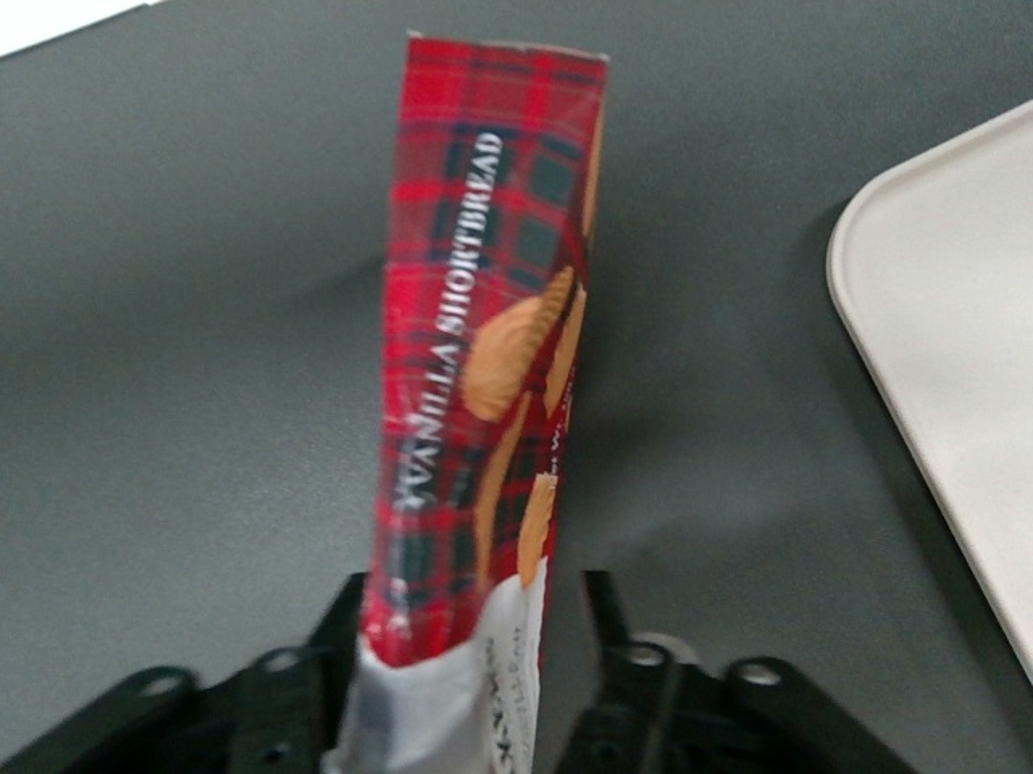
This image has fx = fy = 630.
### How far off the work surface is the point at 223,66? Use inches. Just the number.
0

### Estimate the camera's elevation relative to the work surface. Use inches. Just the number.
9

